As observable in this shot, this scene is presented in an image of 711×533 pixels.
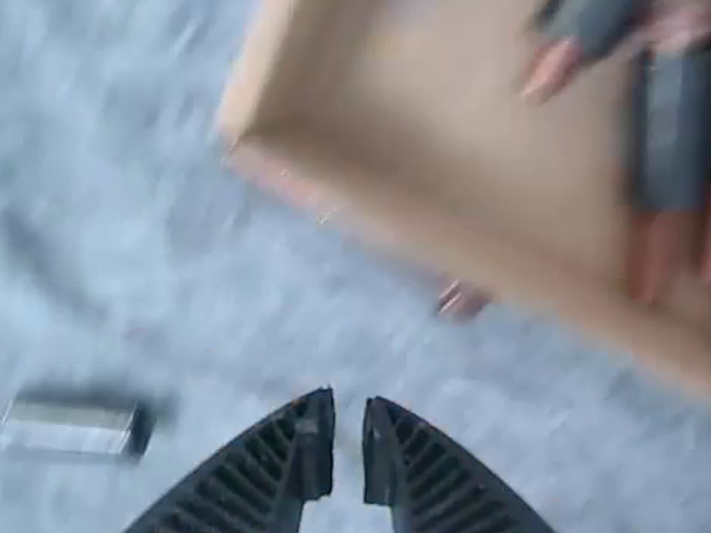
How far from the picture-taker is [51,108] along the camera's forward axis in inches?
7.65

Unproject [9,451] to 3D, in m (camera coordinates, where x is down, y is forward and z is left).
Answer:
(0.059, 0.222, 0.110)

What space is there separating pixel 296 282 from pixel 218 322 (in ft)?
0.089

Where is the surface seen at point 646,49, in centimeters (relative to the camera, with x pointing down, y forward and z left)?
(-5.4, 17.4, -7.3)

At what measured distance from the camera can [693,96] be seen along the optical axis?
171mm

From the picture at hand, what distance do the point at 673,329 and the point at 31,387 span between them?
191 millimetres

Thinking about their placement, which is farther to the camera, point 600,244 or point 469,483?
point 600,244

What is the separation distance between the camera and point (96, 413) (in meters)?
0.214

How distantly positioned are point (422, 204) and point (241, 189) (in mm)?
51

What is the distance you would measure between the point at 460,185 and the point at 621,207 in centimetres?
4.7

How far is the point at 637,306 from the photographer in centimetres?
19.5

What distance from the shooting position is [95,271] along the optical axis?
0.670 ft

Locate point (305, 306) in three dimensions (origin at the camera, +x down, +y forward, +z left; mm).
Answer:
(12, 202, 15)

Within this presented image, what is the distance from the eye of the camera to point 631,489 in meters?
0.211

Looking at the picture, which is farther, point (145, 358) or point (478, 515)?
point (145, 358)

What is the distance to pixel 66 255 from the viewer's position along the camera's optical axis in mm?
202

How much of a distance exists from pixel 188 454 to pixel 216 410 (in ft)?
0.068

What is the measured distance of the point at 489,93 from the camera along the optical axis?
0.188 m

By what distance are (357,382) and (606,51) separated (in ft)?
0.377

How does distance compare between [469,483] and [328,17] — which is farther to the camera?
[328,17]

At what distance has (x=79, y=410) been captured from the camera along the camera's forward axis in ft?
0.701
